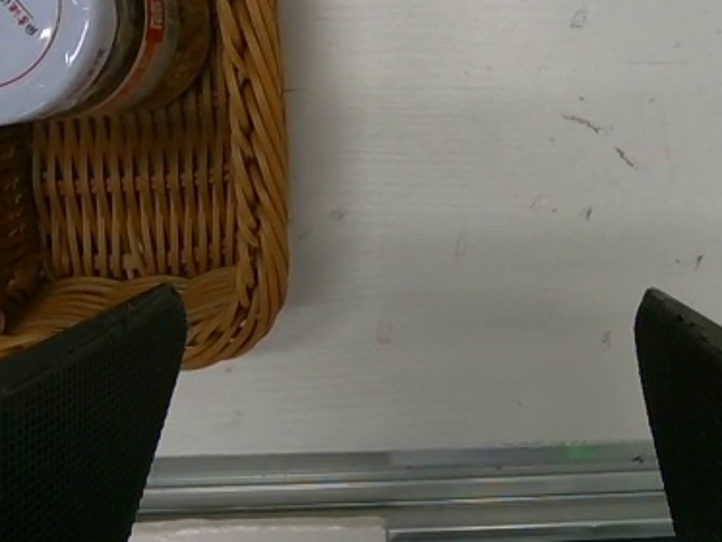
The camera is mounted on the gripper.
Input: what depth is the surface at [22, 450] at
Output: 9.9 centimeters
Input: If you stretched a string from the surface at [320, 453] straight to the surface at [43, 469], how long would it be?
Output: 24.2 centimeters
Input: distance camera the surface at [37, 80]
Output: 18.6 centimeters
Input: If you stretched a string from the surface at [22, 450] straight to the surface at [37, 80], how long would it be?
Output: 11.5 centimeters
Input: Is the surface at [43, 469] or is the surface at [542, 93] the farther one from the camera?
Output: the surface at [542, 93]
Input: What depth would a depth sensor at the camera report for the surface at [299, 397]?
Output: 32.9 centimeters
